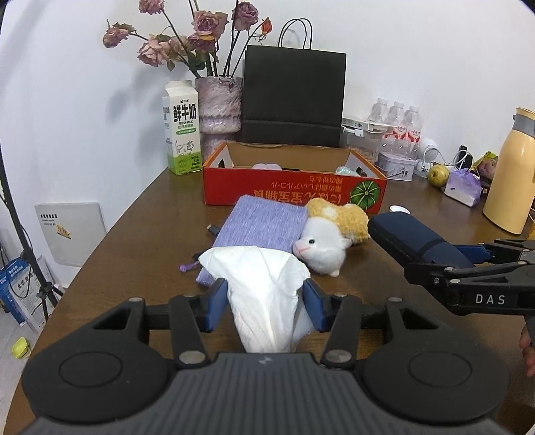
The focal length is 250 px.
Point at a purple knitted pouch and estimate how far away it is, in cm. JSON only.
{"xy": [260, 222], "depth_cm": 30.4}
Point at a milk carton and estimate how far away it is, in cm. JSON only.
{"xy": [181, 101], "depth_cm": 50.4}
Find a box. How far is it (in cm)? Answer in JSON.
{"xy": [307, 175], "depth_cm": 40.3}
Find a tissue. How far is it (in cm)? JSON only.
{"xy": [272, 319], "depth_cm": 12.8}
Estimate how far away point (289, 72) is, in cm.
52.9
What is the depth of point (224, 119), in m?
0.569
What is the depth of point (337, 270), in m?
0.283
